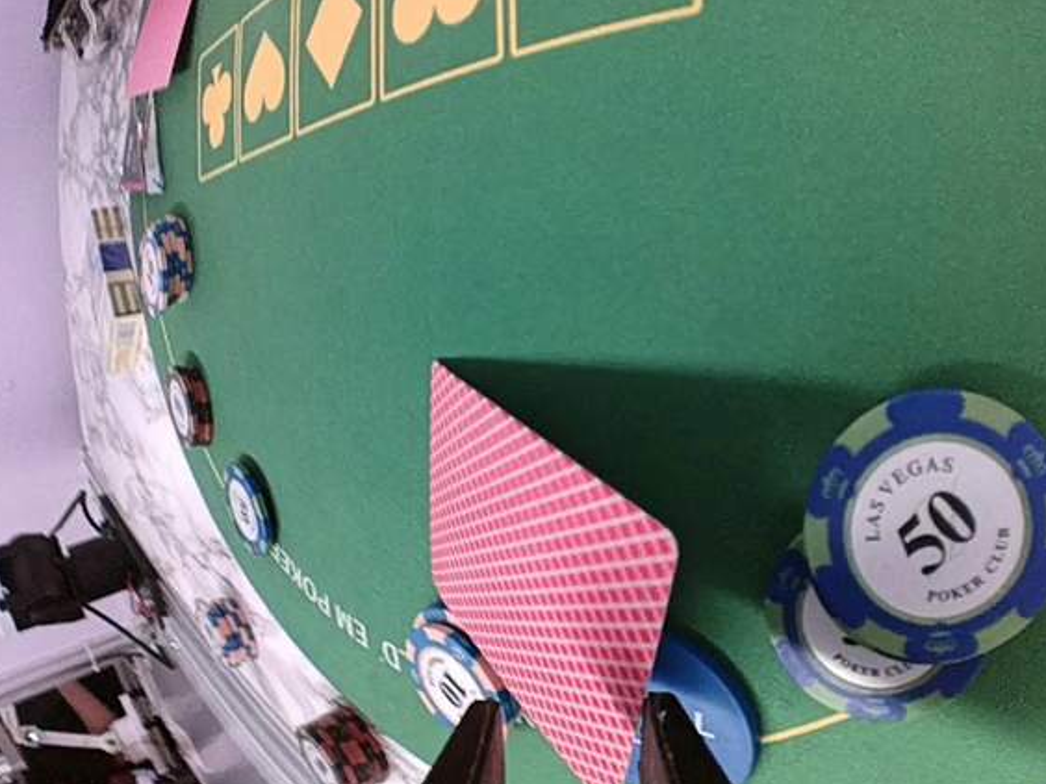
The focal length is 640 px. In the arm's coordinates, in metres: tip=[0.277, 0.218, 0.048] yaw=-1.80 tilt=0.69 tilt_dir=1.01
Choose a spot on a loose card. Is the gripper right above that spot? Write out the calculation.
Loose card: pixel (544, 577)
Spot straight below the gripper: (606, 698)
Gap right in the picture ≈ -0.020 m
Gap up in the picture ≈ 0.014 m
Picture right, in the arm's axes = (cos(yaw), sin(yaw)) = (cos(-1.80), sin(-1.80)) = (-0.227, -0.974)
Picture up, in the arm's axes = (-sin(yaw), cos(yaw)) = (0.974, -0.227)
Move = gap right * picture right + gap up * picture up = -0.020 * (-0.227, -0.974) + 0.014 * (0.974, -0.227) = (0.018, 0.016) m
Goal = tip + move = (0.277, 0.218) + (0.018, 0.016) = (0.295, 0.234) m
Length of the move = sqrt(0.018^2 + 0.016^2) = 0.024 m
Lined up (within 0.02 m)? 0.024 >= 0.02, so no
